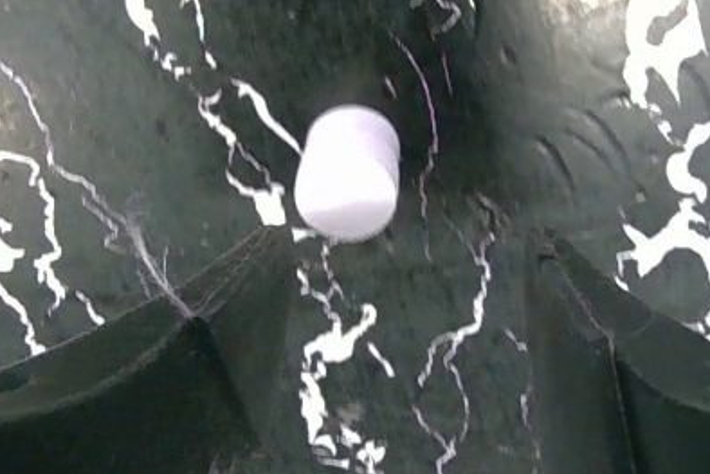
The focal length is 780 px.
<question>Please check if the small white cap at column 348, row 173's width goes beyond 4 cm. Answer yes or no.</question>
<answer>no</answer>
<question>Estimate the actual length of the small white cap at column 348, row 173. Measure in cm.</question>
<answer>2.9 cm</answer>
